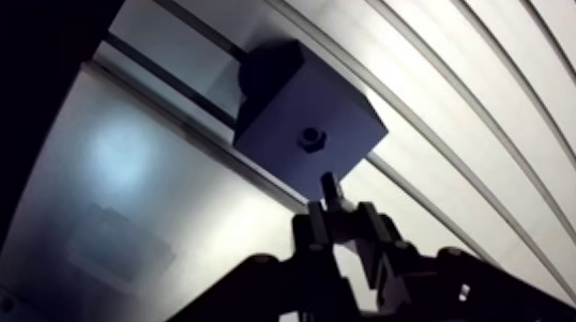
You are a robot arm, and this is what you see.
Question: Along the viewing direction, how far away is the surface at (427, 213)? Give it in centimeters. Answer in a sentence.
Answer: In camera coordinates, the surface at (427, 213) has a depth of 39.0 centimeters.

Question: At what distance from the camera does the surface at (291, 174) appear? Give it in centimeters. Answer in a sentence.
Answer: In camera coordinates, the surface at (291, 174) has a depth of 28.0 centimeters.

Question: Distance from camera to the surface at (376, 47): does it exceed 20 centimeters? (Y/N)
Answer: Y

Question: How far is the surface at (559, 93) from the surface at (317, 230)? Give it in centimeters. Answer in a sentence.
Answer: In the real scene, the surface at (559, 93) and the surface at (317, 230) are separated by 32.5 centimeters, point to point.

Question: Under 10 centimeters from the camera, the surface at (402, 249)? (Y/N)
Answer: N

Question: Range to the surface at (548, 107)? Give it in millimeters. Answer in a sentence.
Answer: The surface at (548, 107) sits 338 millimeters from the camera.

